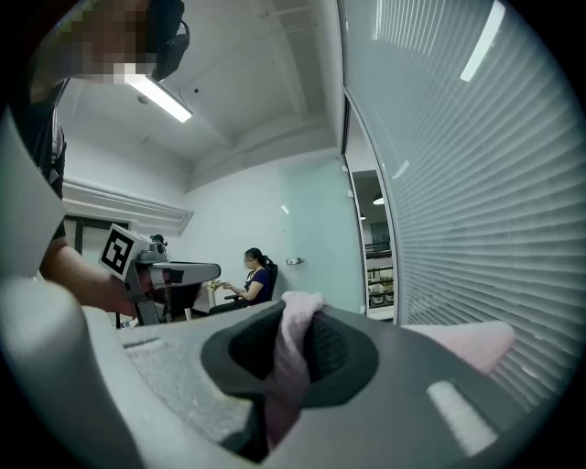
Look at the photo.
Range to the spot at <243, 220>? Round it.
That's 2.09 m.
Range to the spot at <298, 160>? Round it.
That's 1.88 m.
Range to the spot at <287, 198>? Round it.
That's 1.89 m.
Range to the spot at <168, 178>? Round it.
That's 2.24 m.
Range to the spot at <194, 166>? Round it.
That's 2.70 m.
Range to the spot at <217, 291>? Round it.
That's 2.20 m.
